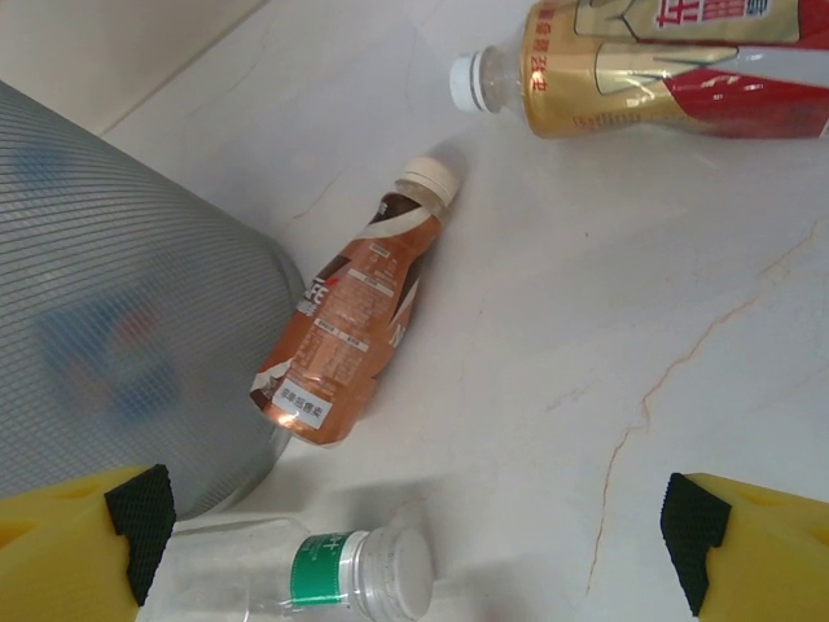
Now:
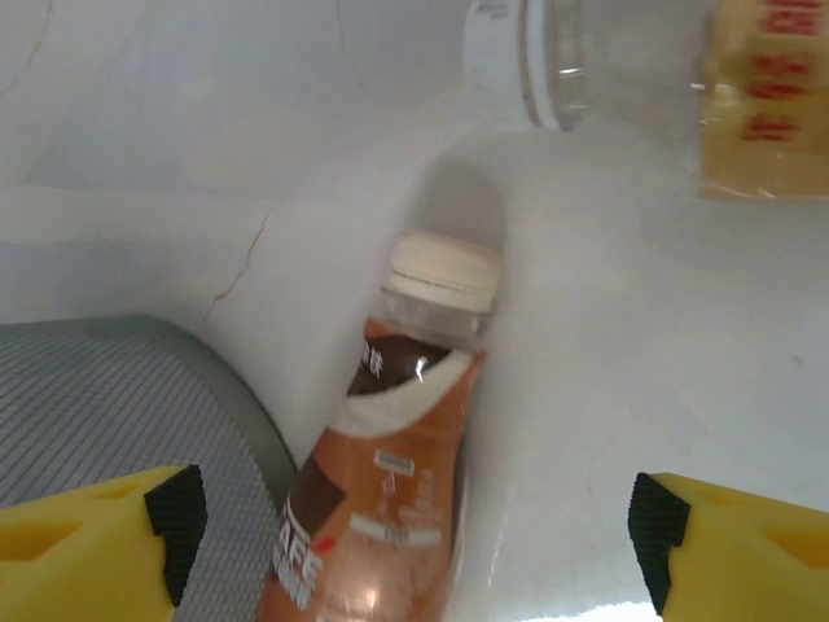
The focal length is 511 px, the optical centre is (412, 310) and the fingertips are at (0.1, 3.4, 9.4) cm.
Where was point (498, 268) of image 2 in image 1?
[457, 184]
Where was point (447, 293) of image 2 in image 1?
[429, 182]
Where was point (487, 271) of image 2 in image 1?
[451, 180]
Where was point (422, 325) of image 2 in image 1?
[413, 194]
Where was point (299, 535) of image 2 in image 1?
[319, 282]
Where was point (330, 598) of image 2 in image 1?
[327, 307]
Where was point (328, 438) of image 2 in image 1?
[351, 243]
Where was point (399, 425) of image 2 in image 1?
[387, 235]
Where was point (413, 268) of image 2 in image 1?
[416, 168]
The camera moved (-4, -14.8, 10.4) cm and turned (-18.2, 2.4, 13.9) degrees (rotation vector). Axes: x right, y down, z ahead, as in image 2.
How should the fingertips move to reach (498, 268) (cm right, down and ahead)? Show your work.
Same point in image 1: (457, 184)
Lens distortion: small
With the camera's turn undone = (457, 184) rotated by (18.2, -2.4, -13.9) degrees = (383, -14)
Parallax in y = -14 - 268 = -282 px
Pixels from centre = -14 - 310 = -324 px
Depth = (focal length * move down - pixels from centre * move ahead) / parallax = (511 * (-14.8) - (-324) * 10.4) / (-282) = (-7562.8 - (-3369.6)) / (-282) = -4193.2 / (-282) = 14.9 cm
Right of the camera = (x - centre x) * depth / focal length = (498 - 412) * 14.9 / 511 = 2.5 cm
Down from the camera = (y - centre y) * depth / focal length = (268 - 310) * 14.9 / 511 = -1.2 cm
Offset = (right, down, depth) - fingertips = (2.5, -1.2, 14.9) - (0.1, 3.4, 9.4) = (2.4, -4.6, 5.5) cm
Between the fingers? no
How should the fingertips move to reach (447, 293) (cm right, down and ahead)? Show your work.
Same point in image 1: (429, 182)
Lens distortion: small
With the camera's turn undone = (429, 182) rotated by (18.2, -2.4, -13.9) degrees = (351, -9)
Parallax in y = -9 - 293 = -302 px
Pixels from centre = -9 - 310 = -319 px
Depth = (focal length * move down - pixels from centre * move ahead) / parallax = (511 * (-14.8) - (-319) * 10.4) / (-302) = (-7562.8 - (-3317.6)) / (-302) = -4245.2 / (-302) = 14.1 cm
Right of the camera = (x - centre x) * depth / focal length = (447 - 412) * 14.1 / 511 = 1.0 cm
Down from the camera = (y - centre y) * depth / focal length = (293 - 310) * 14.1 / 511 = -0.5 cm
Offset = (right, down, depth) - fingertips = (1.0, -0.5, 14.1) - (0.1, 3.4, 9.4) = (0.9, -3.9, 4.7) cm
Between the fingers? no
